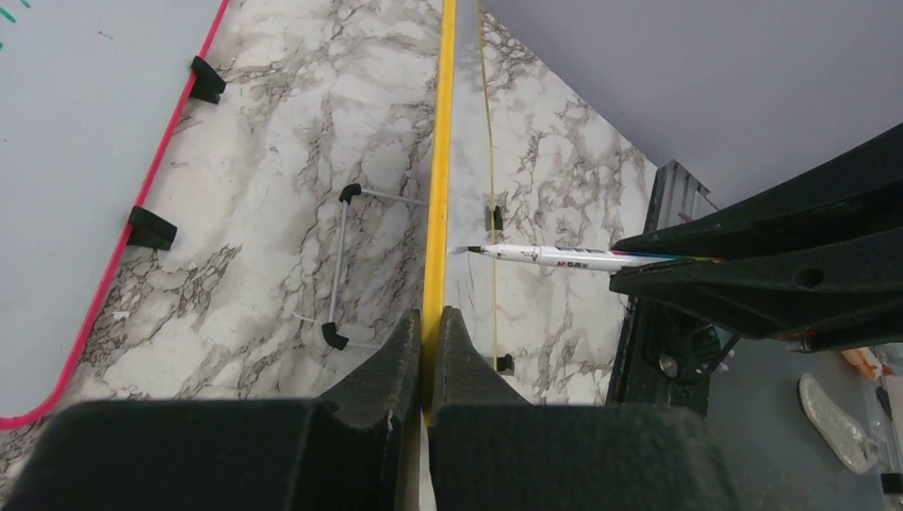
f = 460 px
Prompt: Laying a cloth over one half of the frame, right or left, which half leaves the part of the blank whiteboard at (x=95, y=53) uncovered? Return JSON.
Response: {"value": "right"}

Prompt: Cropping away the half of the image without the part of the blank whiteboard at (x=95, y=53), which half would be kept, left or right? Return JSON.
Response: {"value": "left"}

